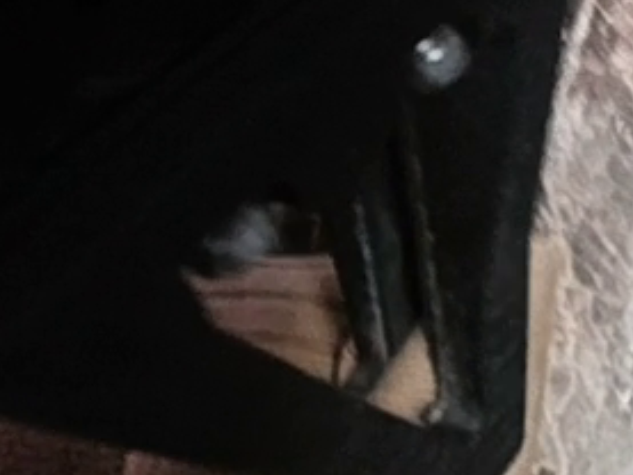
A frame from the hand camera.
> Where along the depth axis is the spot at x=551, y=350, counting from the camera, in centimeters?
11.8
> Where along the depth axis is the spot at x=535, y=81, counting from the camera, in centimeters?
6.7
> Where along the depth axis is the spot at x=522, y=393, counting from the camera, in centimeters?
9.2
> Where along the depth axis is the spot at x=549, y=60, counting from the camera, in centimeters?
6.7
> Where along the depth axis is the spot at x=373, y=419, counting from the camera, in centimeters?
7.3
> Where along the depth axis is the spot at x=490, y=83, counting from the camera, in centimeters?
6.5
